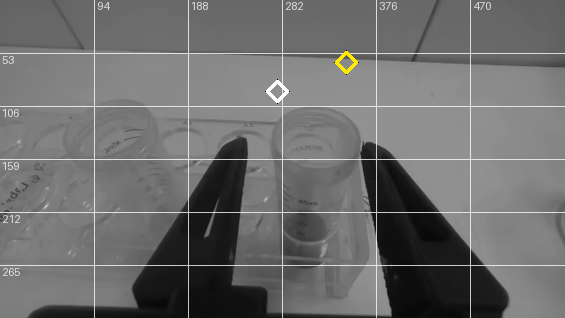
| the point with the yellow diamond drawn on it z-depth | 33 centimeters |
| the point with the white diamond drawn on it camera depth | 30 centimeters |
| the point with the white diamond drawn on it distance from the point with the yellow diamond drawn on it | 9 centimeters |
